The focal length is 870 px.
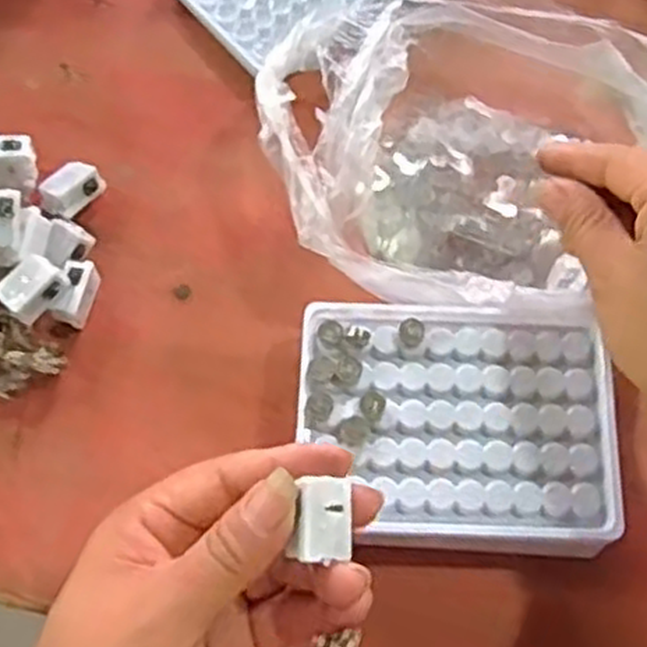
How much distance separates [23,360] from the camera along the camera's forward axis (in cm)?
38.9

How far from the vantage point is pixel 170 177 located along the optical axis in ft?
1.438

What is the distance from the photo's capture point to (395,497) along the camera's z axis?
0.349 meters

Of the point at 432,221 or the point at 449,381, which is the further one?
the point at 432,221

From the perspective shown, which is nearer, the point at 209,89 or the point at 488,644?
the point at 488,644

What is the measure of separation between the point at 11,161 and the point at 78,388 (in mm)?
108

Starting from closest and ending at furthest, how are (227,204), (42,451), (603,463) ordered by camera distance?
1. (603,463)
2. (42,451)
3. (227,204)

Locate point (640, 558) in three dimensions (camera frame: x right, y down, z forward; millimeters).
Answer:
(134, 99, 366)

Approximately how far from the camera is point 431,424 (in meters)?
0.359

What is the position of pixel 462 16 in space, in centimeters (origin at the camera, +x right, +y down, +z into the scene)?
(6.6, -14.6, 40.3)

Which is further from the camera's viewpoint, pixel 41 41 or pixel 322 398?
pixel 41 41

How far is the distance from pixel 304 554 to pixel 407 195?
7.81 inches

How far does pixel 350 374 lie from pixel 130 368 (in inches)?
4.16

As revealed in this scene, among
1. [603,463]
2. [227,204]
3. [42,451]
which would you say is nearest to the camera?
[603,463]

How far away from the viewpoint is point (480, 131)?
0.436 metres

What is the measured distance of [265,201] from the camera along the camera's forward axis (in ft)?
1.417

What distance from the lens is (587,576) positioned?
0.364m

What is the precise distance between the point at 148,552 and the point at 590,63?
0.295m

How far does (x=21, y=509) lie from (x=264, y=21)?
0.263m

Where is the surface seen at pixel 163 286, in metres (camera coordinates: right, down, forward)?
(-0.075, -0.018, 0.413)

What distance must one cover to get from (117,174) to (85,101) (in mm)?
51

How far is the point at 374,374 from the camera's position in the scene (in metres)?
0.367

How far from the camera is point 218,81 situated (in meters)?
0.457
